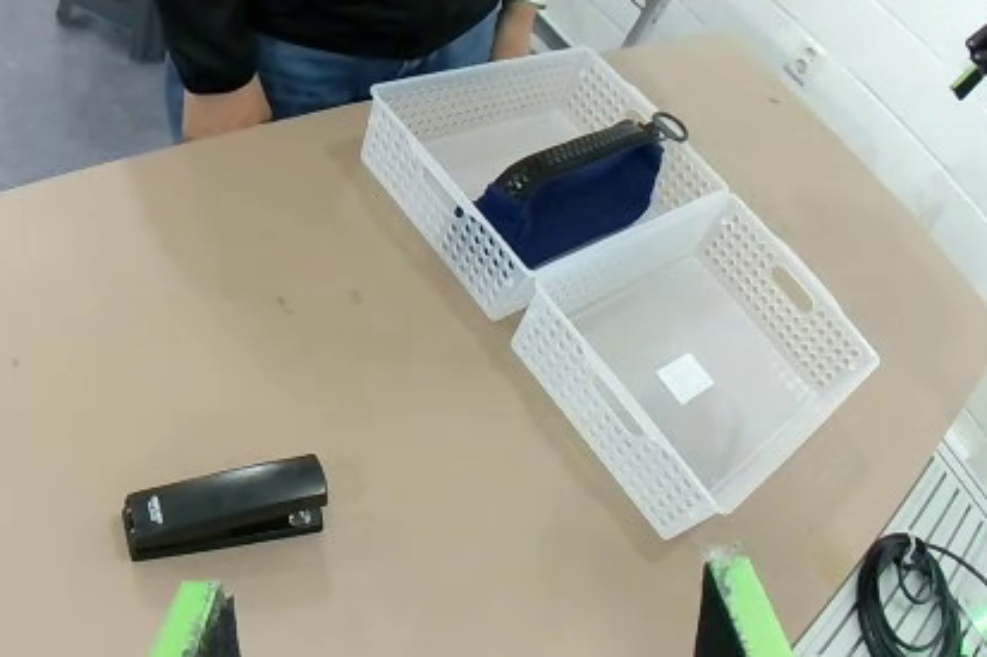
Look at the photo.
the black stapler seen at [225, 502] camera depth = 47 cm
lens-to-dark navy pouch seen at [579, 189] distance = 70 cm
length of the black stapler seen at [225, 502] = 12 cm
